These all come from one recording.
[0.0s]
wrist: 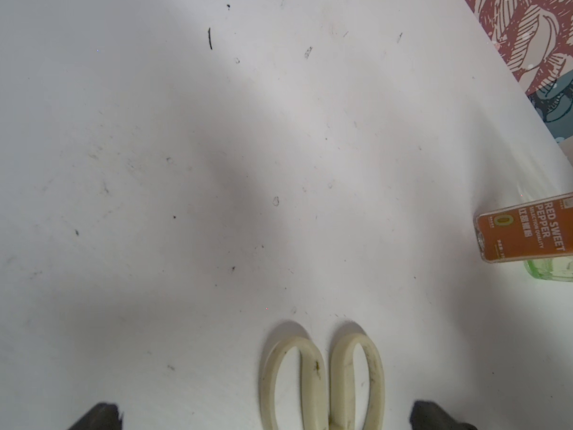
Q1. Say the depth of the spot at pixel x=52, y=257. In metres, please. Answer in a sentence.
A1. The spot at pixel x=52, y=257 lies at roughly 0.126 meters from the camera.

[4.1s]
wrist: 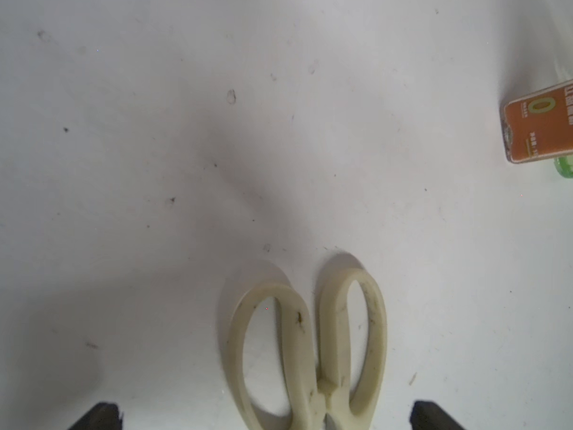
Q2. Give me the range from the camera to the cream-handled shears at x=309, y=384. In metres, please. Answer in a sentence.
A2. From the look of it, the cream-handled shears at x=309, y=384 are 0.132 meters from the camera.

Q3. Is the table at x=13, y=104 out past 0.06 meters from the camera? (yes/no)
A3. Yes.

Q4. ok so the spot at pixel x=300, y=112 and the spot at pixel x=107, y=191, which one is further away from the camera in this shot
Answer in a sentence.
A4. Of the spot at pixel x=300, y=112 and the spot at pixel x=107, y=191, the camera is farther from the spot at pixel x=300, y=112.

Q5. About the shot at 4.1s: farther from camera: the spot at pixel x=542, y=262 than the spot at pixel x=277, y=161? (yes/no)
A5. Yes.

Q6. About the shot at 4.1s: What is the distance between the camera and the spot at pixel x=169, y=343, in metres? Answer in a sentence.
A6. The spot at pixel x=169, y=343 is at a depth of 0.113 meters.

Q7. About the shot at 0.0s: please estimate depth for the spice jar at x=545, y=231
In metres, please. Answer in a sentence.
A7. The depth at the spice jar at x=545, y=231 is 0.260 meters.

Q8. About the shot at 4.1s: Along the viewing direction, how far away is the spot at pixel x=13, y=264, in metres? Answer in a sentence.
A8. From the lens, the spot at pixel x=13, y=264 is about 0.091 meters away.

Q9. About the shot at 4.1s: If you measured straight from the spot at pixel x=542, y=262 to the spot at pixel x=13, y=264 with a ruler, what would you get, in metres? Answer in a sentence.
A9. The segment joining the spot at pixel x=542, y=262 and the spot at pixel x=13, y=264 has a length of 0.341 meters.

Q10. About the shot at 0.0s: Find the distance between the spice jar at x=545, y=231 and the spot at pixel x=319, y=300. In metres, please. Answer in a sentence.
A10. As the crow flies, the spice jar at x=545, y=231 to the spot at pixel x=319, y=300 is 0.195 meters.

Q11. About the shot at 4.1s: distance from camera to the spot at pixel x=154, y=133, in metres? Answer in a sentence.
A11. The camera is separated from the spot at pixel x=154, y=133 by 0.116 meters.

